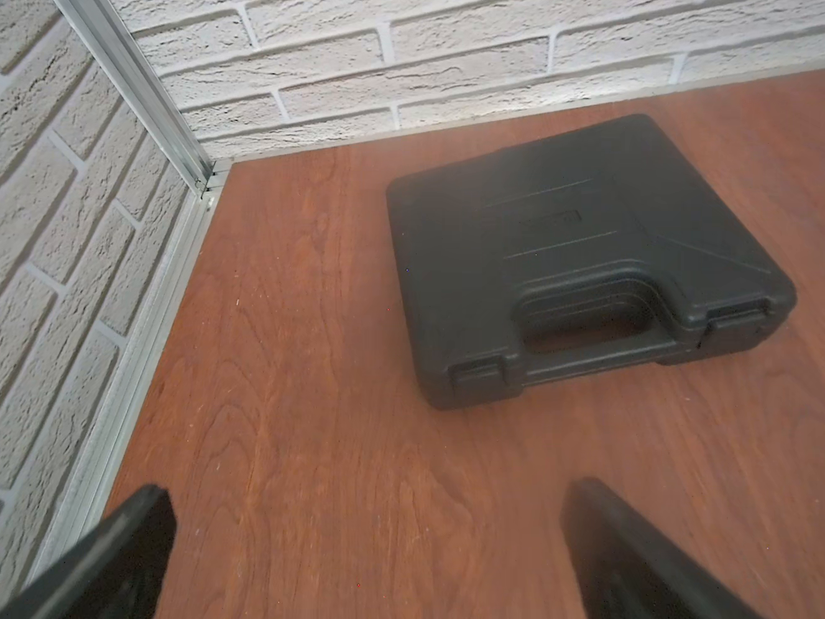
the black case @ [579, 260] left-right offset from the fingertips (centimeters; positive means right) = 14.1
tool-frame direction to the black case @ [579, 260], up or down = down
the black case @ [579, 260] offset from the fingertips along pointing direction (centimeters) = 19.2
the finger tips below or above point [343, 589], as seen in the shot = above
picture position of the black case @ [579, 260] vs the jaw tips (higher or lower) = higher
